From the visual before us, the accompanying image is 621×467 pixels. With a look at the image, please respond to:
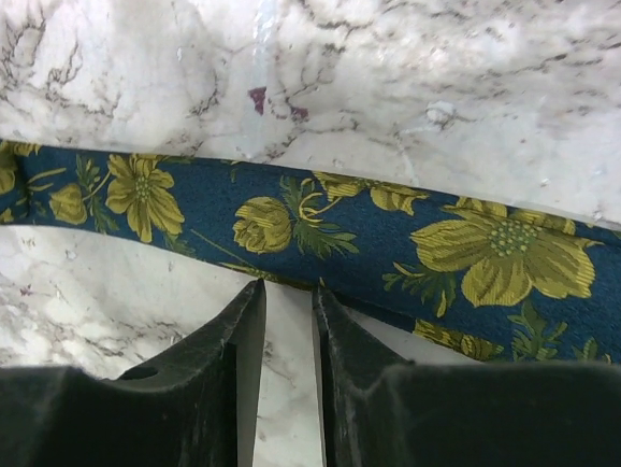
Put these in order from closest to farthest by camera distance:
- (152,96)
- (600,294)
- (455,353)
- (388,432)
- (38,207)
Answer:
(388,432), (600,294), (455,353), (152,96), (38,207)

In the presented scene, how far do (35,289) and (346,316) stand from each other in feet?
0.708

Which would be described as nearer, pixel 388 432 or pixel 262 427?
pixel 388 432

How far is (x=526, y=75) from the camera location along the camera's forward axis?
10.9 centimetres

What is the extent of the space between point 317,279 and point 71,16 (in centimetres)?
15.5

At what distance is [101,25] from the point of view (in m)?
0.173

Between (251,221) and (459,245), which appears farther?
(251,221)

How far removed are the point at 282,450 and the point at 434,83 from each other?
6.10 inches

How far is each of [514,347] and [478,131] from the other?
0.205ft

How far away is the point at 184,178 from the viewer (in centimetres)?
16.0

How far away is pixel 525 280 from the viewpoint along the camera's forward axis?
0.384 feet

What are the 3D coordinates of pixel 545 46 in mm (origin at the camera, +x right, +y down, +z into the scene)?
(59, -47, 106)

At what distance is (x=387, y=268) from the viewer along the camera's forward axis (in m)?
0.133

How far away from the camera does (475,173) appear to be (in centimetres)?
12.0

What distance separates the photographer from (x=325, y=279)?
146 millimetres

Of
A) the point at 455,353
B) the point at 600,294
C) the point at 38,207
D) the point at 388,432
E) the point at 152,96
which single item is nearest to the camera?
the point at 388,432

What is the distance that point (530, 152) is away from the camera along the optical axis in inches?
4.43

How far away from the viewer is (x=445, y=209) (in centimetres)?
12.3

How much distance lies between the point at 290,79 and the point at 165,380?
0.105 metres

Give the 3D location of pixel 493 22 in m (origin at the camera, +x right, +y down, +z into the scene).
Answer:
(0.048, -0.055, 0.110)

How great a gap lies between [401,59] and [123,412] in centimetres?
11.4

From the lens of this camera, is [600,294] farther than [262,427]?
No

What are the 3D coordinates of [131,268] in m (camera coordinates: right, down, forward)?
(-0.085, 0.017, 0.198)
